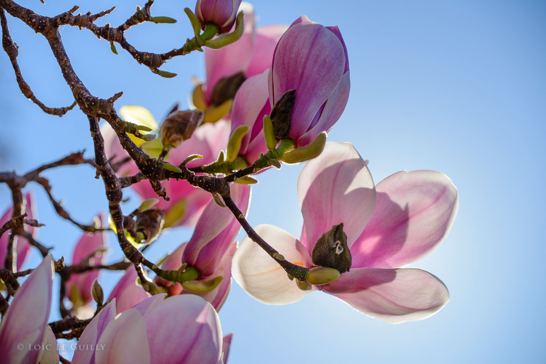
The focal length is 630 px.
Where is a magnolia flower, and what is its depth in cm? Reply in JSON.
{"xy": [368, 232], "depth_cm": 40.9}
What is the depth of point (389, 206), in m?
0.41
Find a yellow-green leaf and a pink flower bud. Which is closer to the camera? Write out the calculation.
Yellow-green leaf: pixel (236, 142), depth ≈ 45.5 cm
Pink flower bud: pixel (311, 77), depth ≈ 38.8 cm
Depths: 38.8 < 45.5
Closer to the camera: pink flower bud
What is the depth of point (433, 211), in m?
0.41
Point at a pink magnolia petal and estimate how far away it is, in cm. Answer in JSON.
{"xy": [390, 293], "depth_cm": 38.5}
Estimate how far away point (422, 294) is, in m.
0.38
